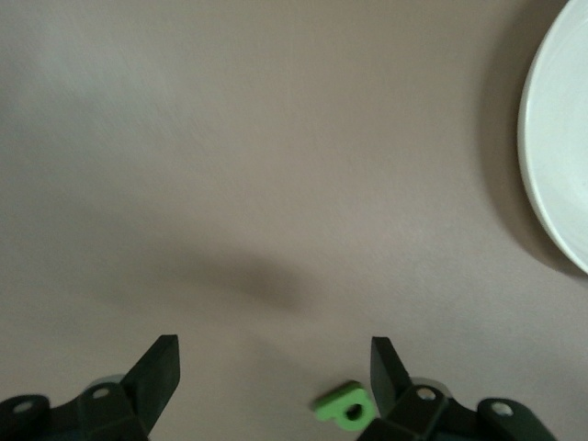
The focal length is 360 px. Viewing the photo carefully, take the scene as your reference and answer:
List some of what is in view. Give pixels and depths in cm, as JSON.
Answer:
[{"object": "green letter", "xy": [344, 405], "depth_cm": 20.7}]

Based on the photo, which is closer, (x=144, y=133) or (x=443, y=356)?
(x=144, y=133)

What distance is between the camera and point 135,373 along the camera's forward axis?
0.119m

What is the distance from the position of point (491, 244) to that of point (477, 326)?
0.051 meters

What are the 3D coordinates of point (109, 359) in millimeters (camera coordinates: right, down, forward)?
(-106, 77, 200)

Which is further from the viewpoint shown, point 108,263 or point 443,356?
point 443,356

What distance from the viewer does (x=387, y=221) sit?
0.207 metres

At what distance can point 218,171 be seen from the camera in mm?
196

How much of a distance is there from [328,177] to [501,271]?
0.121 metres

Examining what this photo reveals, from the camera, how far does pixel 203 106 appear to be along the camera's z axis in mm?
193

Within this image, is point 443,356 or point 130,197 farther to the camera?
point 443,356

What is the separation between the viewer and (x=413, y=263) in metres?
0.211

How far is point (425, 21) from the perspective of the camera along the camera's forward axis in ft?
0.653

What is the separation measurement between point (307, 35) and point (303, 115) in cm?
4.3

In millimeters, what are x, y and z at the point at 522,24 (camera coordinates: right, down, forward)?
(130, -115, 204)

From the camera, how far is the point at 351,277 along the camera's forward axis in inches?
8.20

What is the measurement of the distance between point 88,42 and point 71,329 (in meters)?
0.155

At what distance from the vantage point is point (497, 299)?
21.8cm
